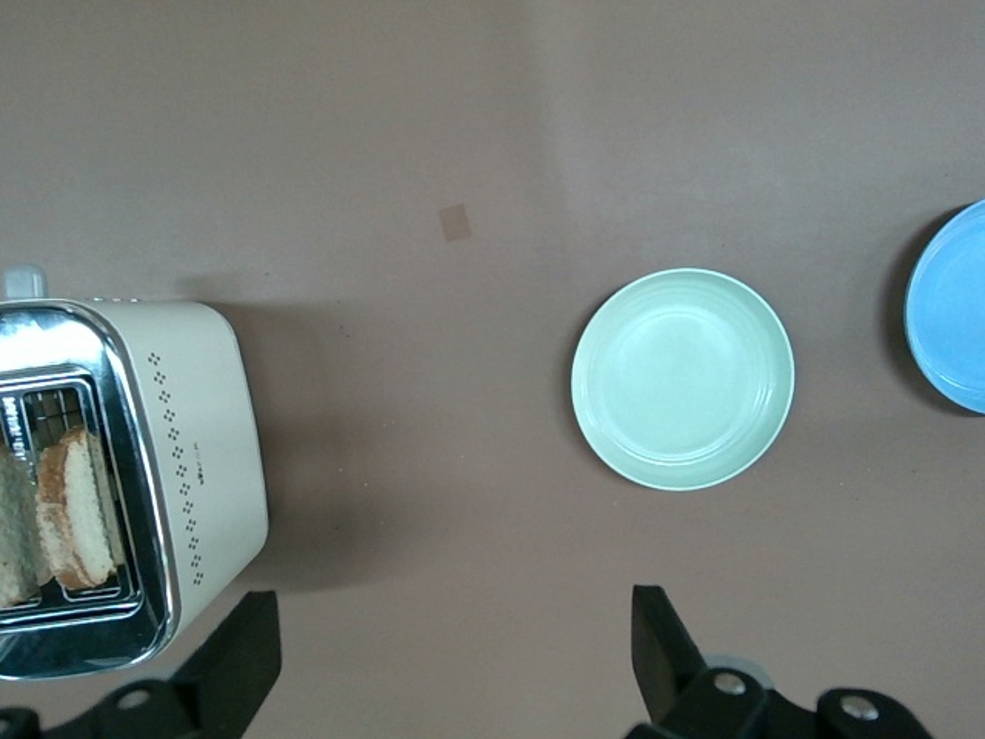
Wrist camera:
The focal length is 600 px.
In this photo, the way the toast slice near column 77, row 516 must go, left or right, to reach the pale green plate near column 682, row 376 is right.
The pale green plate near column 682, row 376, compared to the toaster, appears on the right side in the image.
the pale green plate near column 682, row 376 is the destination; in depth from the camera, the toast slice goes farther
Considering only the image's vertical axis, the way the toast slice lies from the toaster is down.
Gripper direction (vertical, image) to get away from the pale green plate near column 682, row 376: down.
